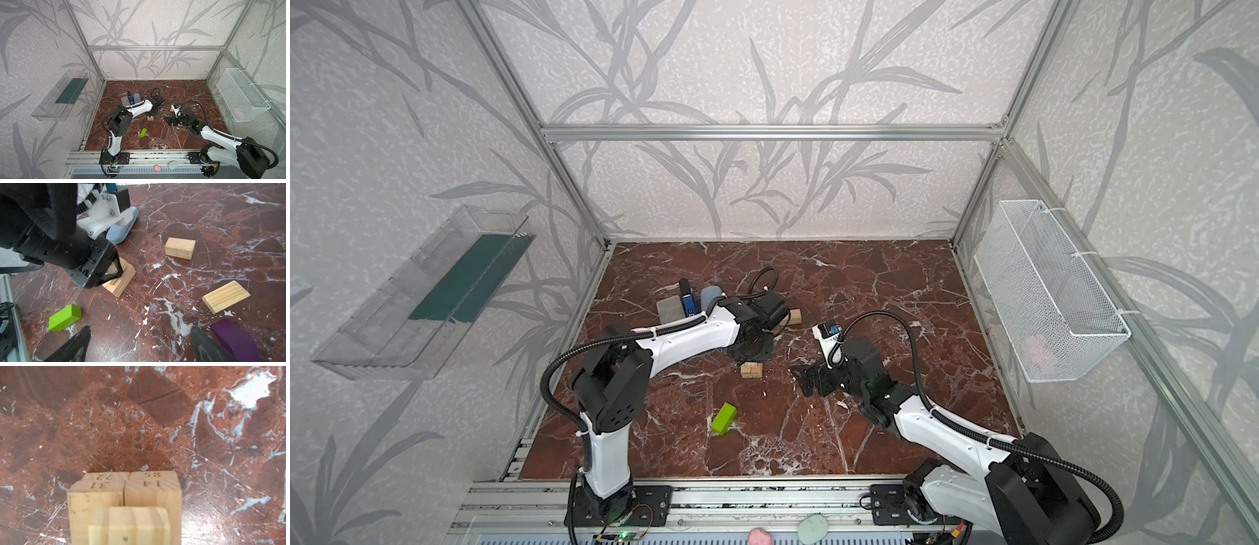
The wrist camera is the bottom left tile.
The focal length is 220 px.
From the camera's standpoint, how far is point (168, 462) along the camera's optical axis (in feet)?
0.40

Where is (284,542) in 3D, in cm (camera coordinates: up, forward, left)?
(-4.6, 13.2, -8.0)

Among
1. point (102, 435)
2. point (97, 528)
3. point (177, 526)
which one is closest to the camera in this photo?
point (97, 528)

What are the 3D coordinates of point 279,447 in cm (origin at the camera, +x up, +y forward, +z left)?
(0.4, 12.0, -7.1)

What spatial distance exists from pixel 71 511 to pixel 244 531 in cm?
9.6

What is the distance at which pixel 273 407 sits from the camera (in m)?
0.12

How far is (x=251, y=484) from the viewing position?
0.12 m

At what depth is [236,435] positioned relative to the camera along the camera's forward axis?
119 mm

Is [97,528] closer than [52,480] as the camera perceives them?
Yes

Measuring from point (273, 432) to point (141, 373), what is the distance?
2.90 inches

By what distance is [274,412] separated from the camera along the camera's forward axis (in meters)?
0.12

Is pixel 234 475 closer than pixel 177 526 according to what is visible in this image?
No

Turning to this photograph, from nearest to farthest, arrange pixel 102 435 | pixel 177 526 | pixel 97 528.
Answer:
pixel 97 528, pixel 177 526, pixel 102 435

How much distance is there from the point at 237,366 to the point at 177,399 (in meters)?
0.03

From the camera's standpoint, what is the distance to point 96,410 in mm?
118

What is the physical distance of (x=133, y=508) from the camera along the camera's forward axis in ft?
0.30

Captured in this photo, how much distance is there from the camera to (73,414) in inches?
4.66

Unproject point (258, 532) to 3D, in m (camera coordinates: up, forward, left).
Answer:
(-0.041, 0.131, -0.065)

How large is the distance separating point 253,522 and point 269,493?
0.02 meters

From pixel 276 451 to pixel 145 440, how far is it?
6.9cm

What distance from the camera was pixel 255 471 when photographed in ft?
0.40

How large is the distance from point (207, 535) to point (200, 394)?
2.94 inches

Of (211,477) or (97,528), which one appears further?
(211,477)
